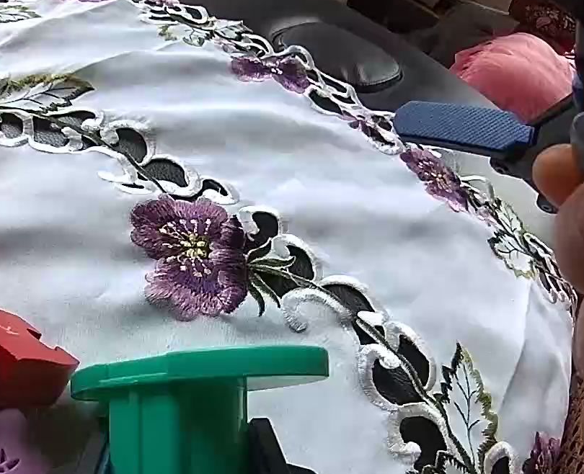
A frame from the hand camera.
Out of the spot at pixel (55,94) and the spot at pixel (280,64), which is closer in? Answer in JSON.
Answer:
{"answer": "spot at pixel (55,94)"}
What's the z-distance of the spot at pixel (68,305) from the camera in centimeters? Answer in JSON.
Answer:
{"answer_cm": 13.8}
Depth to the white embroidered cloth located at (47,213), please. Give it in centimeters. Answer in JSON.
Answer:
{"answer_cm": 15.9}
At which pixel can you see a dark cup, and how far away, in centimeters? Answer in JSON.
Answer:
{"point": null, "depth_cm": null}
